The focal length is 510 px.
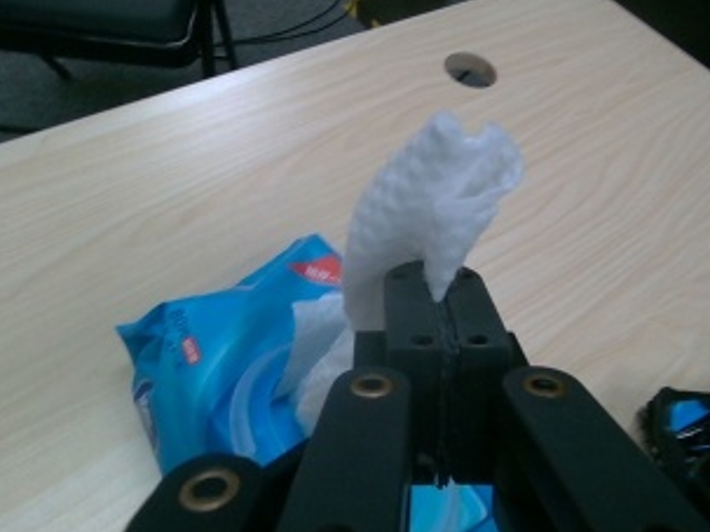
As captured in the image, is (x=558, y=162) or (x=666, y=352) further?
(x=558, y=162)

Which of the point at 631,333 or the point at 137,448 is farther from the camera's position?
the point at 631,333

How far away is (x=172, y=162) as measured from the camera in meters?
0.348

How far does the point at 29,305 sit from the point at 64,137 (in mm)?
126

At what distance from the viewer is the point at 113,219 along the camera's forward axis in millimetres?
318

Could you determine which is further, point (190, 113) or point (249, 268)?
point (190, 113)

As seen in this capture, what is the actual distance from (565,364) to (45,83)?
138.4 cm

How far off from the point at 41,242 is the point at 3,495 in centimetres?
13.8

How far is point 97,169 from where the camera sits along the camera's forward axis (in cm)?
33.6

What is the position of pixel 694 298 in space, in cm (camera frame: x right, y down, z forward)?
(24.3, 2.4, 35.0)

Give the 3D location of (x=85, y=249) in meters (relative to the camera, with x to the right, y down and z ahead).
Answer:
(-0.157, -0.009, 0.305)

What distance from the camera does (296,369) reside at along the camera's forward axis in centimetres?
19.1

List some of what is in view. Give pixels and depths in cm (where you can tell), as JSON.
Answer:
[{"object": "wipe", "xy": [427, 207]}, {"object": "pack", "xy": [216, 352], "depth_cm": 20.5}]

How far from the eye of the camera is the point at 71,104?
1.234m

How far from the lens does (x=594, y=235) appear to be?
368 millimetres

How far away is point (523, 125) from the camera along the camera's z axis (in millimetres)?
423

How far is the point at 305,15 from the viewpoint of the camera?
5.143ft

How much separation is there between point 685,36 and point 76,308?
671 mm
